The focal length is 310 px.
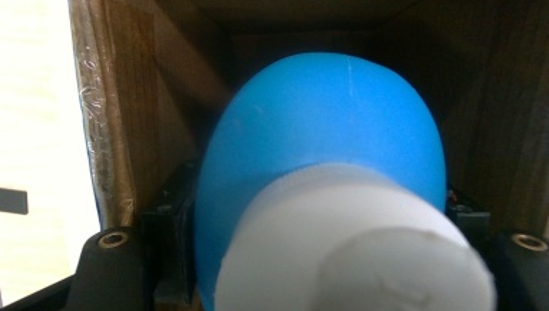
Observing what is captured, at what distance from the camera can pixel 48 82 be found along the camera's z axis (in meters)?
0.240

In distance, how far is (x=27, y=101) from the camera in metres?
0.244

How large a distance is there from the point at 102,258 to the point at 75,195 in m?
0.232

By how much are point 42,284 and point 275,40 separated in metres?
0.301

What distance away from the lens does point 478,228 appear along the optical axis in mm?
77

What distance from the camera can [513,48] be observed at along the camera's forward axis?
0.075m

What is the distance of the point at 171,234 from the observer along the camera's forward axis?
0.072m

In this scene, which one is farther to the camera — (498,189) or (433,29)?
(433,29)

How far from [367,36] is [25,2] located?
0.252m

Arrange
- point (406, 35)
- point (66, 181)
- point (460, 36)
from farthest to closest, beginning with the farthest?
1. point (66, 181)
2. point (406, 35)
3. point (460, 36)

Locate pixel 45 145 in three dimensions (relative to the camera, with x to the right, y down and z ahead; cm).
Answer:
(-18.9, -0.8, 25.1)

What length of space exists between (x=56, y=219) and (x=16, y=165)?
0.184ft

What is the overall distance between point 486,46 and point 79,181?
278mm

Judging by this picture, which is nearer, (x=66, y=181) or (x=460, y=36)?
(x=460, y=36)

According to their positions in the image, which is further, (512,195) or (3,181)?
(3,181)

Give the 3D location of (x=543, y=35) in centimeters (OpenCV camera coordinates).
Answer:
(6.1, -2.7, 7.2)

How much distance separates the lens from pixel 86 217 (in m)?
0.258

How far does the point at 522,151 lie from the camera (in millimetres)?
73

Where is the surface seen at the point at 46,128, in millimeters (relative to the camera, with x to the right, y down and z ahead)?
(-186, -22, 248)

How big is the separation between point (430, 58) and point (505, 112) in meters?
0.047

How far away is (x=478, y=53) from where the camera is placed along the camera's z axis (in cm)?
8.8

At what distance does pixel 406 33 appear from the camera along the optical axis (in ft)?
0.479

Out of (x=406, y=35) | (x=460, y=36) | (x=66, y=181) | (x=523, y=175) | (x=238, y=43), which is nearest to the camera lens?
(x=523, y=175)
